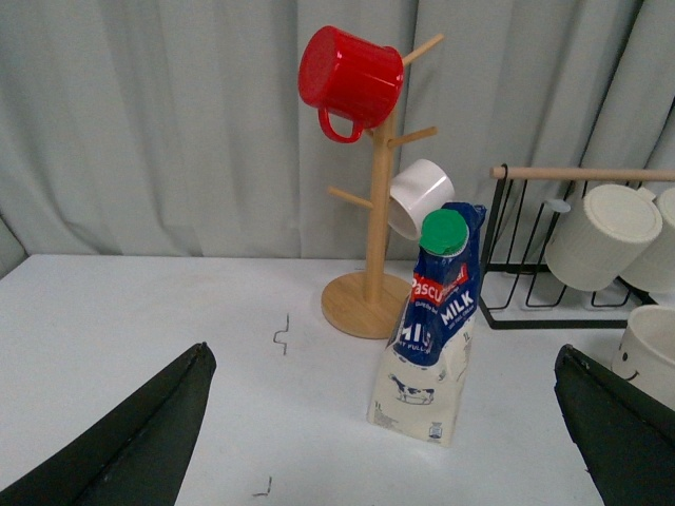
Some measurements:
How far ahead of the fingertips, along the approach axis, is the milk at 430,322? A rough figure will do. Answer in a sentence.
The milk at 430,322 lies ahead of the gripper tips, along the gripper axis, by 0.16 m.
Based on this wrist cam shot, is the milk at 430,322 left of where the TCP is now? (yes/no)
No.
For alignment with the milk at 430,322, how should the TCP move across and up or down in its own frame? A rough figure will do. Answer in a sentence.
The sideways and vertical offset from the gripper's axis to the milk at 430,322 is 0.06 m to the right and 0.12 m down.
